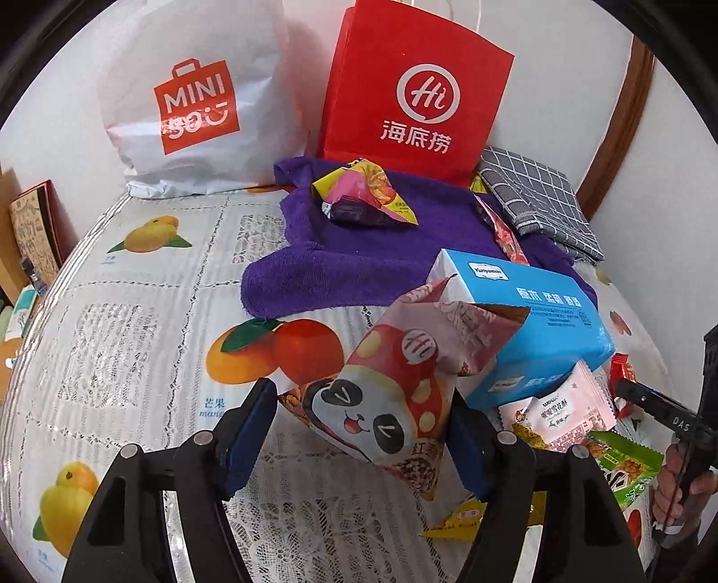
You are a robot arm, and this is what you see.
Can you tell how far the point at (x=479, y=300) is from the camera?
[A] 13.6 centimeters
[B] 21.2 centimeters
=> A
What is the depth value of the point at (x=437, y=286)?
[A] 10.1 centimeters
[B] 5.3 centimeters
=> A
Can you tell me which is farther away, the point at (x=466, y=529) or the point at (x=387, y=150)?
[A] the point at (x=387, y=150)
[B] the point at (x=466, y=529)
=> A
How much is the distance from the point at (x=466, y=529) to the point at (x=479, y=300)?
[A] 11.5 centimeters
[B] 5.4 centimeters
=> A
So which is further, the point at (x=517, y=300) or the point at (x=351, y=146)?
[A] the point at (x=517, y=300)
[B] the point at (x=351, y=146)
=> B
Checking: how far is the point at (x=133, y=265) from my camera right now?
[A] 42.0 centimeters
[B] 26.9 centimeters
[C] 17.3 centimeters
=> C
